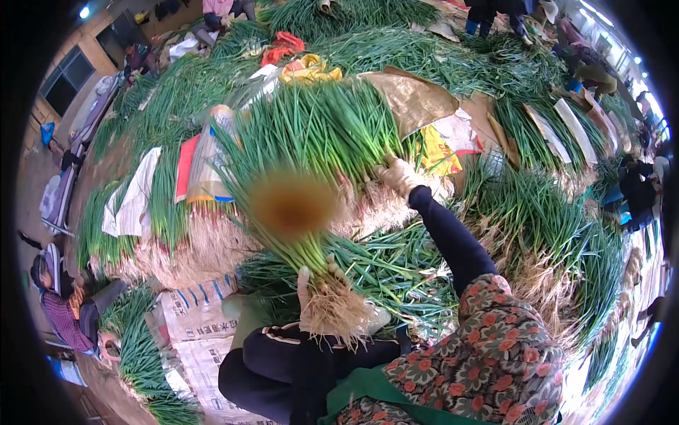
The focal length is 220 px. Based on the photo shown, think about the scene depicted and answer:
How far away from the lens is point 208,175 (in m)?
0.592

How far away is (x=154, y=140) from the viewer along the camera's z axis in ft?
3.550

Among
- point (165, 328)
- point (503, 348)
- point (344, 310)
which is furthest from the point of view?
point (165, 328)

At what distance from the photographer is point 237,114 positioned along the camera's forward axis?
69.4 cm

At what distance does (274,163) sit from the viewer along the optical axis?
656 mm

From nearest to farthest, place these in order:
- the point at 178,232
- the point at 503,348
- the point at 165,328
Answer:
the point at 503,348, the point at 178,232, the point at 165,328

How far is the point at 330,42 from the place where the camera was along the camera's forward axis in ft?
4.355

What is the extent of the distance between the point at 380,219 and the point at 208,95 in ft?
4.754

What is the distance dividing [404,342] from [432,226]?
10.65 inches

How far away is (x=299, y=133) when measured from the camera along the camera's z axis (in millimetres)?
619

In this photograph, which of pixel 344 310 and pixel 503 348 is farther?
pixel 344 310

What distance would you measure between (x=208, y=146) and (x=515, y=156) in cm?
142.0

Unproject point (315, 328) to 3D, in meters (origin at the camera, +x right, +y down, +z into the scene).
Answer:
(-0.056, 0.202, 0.341)

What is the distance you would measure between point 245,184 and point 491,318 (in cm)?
69.2

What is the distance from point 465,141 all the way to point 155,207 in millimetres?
1448

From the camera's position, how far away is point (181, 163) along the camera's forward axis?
27.22 inches

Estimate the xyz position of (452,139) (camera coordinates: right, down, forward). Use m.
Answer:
(0.527, -0.373, 0.957)

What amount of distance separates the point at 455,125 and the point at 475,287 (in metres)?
1.004

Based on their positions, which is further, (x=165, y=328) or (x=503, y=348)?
(x=165, y=328)

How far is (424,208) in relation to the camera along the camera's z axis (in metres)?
0.419

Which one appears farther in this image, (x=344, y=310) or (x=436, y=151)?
(x=436, y=151)

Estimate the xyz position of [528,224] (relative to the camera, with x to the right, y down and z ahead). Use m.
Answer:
(0.649, 0.039, 0.577)

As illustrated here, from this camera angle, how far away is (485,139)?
98.5 cm
